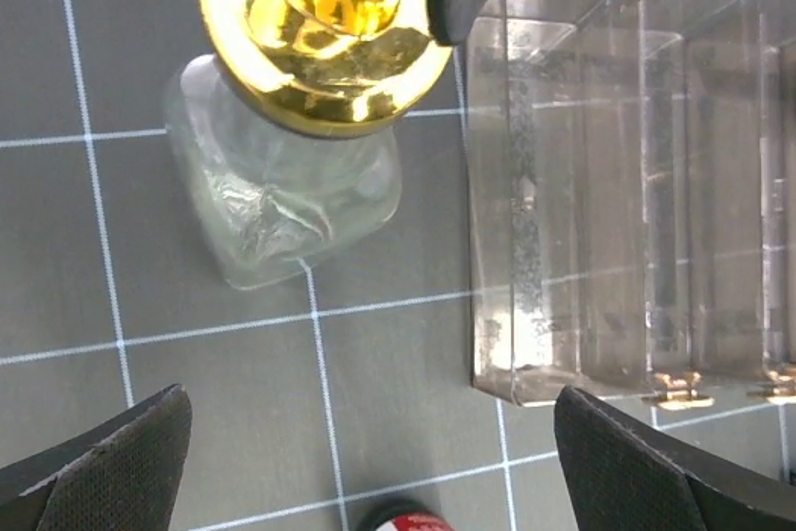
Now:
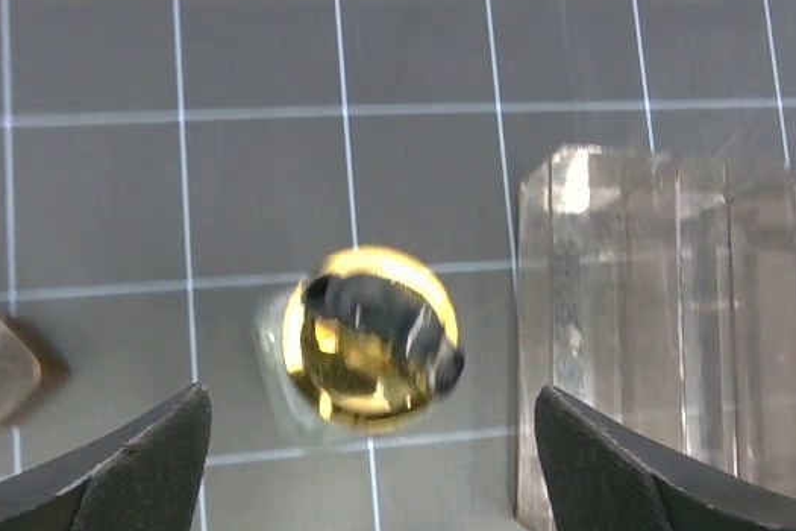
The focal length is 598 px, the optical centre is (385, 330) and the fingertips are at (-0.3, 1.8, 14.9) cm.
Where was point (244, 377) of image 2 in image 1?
[167, 243]
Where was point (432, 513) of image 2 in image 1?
[386, 385]
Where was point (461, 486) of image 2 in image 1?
[415, 355]
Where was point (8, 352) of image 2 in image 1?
out of view
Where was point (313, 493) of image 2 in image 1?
[254, 370]
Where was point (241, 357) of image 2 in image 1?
[161, 221]
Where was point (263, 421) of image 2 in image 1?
[193, 293]
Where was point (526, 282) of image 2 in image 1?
[476, 132]
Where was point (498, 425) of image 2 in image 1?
[451, 290]
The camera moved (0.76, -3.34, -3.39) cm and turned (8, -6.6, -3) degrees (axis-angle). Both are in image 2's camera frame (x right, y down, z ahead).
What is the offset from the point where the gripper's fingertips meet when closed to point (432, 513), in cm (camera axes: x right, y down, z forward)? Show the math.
Match in image 1: (386, 385)
Lens distortion: small
Without the rotation = (386, 385) rotated by (-8, 6.6, 3) degrees = (451, 473)
Shift in y = 473 - 513 = -40 px
Pixels from centre = 473 - 330 = 143 px
Depth = (focal length * move down - pixels from centre * move ahead) / shift = (598 * (-3.34) - 143 * (-3.39)) / (-40) = (-1997.32 - (-484.77)) / (-40) = -1512.55 / (-40) = 37.8 cm
Right of the camera = (x - centre x) * depth / focal length = (432 - 385) * 37.8 / 598 = 3.0 cm
Down from the camera = (y - centre y) * depth / focal length = (513 - 330) * 37.8 / 598 = 11.6 cm
Offset = (right, down, depth) - fingertips = (3.0, 11.6, 37.8) - (-0.3, 1.8, 14.9) = (3.3, 9.8, 22.9) cm
If I closed now, would that point be between the fingertips? no
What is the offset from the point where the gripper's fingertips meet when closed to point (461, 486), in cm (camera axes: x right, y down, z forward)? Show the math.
Match in image 1: (415, 355)
Lens distortion: small
Without the rotation = (415, 355) rotated by (-8, 6.6, 3) degrees = (482, 444)
Shift in y = 444 - 486 = -42 px
Pixels from centre = 444 - 330 = 114 px
Depth = (focal length * move down - pixels from centre * move ahead) / shift = (598 * (-3.34) - 114 * (-3.39)) / (-42) = (-1997.32 - (-386.46)) / (-42) = -1610.86 / (-42) = 38.4 cm
Right of the camera = (x - centre x) * depth / focal length = (461 - 385) * 38.4 / 598 = 4.9 cm
Down from the camera = (y - centre y) * depth / focal length = (486 - 330) * 38.4 / 598 = 10.0 cm
Offset = (right, down, depth) - fingertips = (4.9, 10.0, 38.4) - (-0.3, 1.8, 14.9) = (5.2, 8.2, 23.5) cm
If I closed now, would that point be between the fingertips? no
